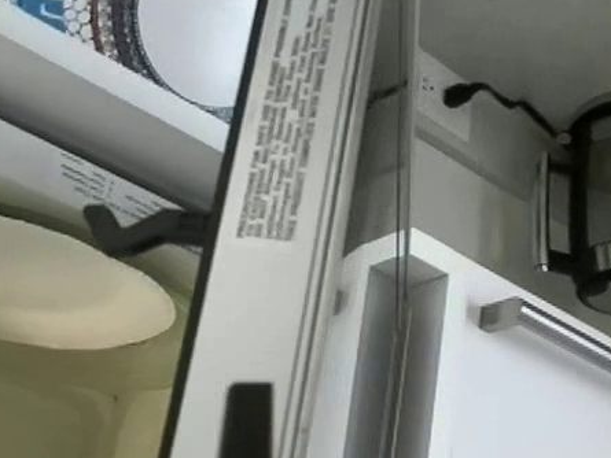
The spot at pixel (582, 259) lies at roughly 119 centimeters from the camera.
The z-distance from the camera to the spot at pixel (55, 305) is 62 centimeters.
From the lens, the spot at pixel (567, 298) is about 129 centimeters away.
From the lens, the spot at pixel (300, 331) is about 22 centimeters away.
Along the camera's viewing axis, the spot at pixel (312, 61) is 26 centimeters out.
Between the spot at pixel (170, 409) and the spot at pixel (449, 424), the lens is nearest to the spot at pixel (170, 409).
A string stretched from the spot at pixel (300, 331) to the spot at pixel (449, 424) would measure 40 centimeters.
